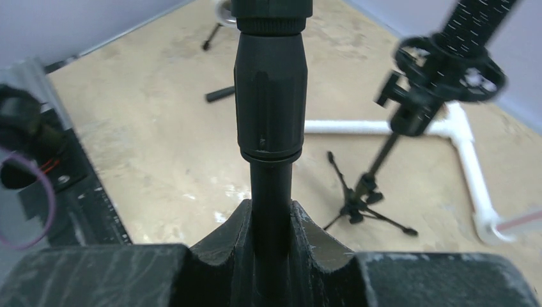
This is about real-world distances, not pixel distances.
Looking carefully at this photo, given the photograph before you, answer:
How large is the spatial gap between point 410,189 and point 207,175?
14.36 inches

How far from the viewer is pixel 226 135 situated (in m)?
0.551

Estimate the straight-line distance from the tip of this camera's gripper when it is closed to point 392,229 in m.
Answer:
0.374

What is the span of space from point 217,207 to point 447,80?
1.265 ft

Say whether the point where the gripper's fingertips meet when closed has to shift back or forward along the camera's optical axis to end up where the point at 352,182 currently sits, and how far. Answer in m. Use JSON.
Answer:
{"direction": "forward", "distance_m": 0.346}

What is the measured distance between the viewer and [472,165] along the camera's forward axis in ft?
1.539

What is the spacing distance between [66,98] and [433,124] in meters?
0.772

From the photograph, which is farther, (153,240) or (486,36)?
(153,240)

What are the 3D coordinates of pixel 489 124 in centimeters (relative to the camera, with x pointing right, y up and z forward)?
(41.7, 6.4, 53.5)

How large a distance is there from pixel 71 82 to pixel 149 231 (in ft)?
1.410

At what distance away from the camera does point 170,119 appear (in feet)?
1.889

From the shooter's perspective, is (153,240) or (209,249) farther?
(153,240)

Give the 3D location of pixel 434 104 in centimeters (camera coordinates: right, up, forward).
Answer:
(12.3, 4.1, 21.3)

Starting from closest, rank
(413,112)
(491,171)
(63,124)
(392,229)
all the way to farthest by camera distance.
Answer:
1. (413,112)
2. (392,229)
3. (491,171)
4. (63,124)

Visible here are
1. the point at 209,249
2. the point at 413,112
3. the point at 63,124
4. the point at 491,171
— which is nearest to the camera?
the point at 209,249

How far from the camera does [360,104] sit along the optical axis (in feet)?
1.866

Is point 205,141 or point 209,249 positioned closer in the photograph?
point 209,249

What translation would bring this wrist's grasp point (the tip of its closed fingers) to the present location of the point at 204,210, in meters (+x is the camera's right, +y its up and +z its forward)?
(-0.124, -0.066, 0.338)

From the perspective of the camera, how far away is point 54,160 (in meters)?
0.525

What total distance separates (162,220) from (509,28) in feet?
2.299

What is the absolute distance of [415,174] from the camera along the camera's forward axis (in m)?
0.496

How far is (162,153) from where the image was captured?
21.30 inches

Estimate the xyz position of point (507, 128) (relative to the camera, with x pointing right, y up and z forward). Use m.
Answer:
(0.446, 0.055, 0.528)

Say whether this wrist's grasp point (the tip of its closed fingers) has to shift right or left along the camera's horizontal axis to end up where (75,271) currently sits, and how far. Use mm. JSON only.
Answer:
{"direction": "left", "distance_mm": 22}

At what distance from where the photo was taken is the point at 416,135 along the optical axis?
8.86 inches

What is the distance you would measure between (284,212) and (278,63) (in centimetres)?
5.9

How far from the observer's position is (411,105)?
0.197 metres
